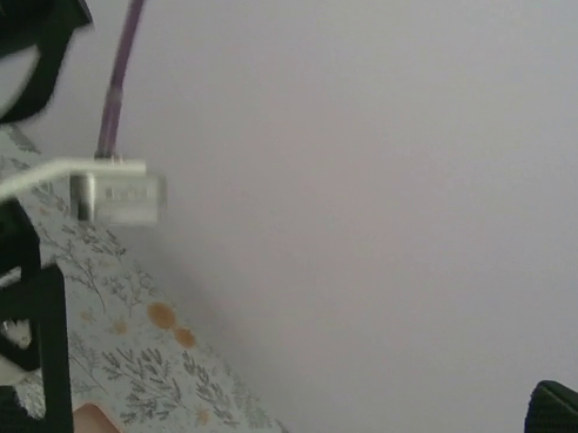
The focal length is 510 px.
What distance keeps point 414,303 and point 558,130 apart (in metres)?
0.213

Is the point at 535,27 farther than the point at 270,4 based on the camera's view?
No

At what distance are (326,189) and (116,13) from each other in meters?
0.321

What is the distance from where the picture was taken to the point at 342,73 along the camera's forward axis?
1.667 ft

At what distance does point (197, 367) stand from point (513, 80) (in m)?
0.458

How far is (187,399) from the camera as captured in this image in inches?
22.08

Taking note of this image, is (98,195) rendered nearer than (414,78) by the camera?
Yes

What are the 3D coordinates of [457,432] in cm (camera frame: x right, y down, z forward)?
(18.5, 23.8, 54.9)

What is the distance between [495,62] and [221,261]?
14.22 inches

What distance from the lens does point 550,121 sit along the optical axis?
450 millimetres

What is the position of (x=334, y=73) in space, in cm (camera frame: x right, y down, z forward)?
(4.4, -14.2, 51.1)

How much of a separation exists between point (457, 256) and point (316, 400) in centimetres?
24.9

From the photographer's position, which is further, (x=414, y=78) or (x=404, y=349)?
(x=404, y=349)

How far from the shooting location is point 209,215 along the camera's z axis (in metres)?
0.605

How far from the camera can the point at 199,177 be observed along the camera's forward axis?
597 millimetres

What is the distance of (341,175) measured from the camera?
1.749 feet

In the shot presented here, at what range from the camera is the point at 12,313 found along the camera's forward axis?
7.10 inches

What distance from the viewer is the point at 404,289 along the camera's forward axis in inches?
21.04

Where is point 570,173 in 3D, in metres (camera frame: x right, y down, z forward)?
(0.247, -0.038, 0.453)

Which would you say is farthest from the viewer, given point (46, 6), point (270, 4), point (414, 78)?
point (270, 4)

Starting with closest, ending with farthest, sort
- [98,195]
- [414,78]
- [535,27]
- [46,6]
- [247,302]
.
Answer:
1. [46,6]
2. [98,195]
3. [535,27]
4. [414,78]
5. [247,302]

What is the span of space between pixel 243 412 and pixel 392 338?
206mm

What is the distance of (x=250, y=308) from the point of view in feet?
2.008
